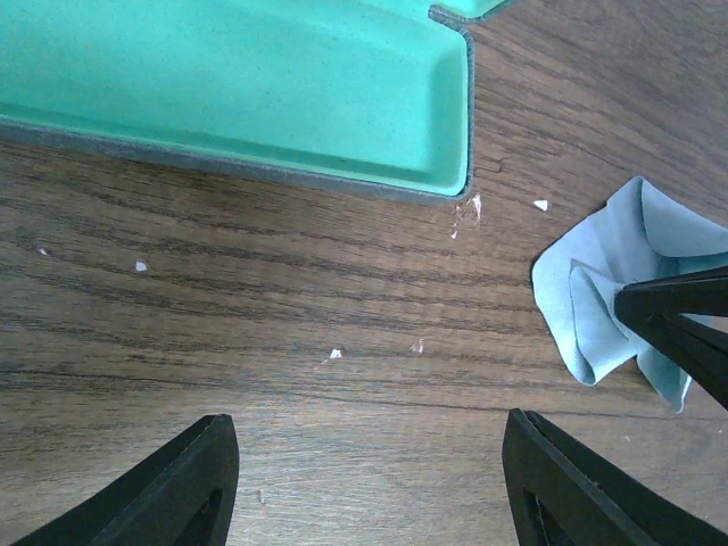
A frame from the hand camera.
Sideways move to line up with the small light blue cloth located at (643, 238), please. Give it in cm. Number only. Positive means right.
14.2

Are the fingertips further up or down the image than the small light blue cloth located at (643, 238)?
down

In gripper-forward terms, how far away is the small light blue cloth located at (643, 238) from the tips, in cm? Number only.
14.6

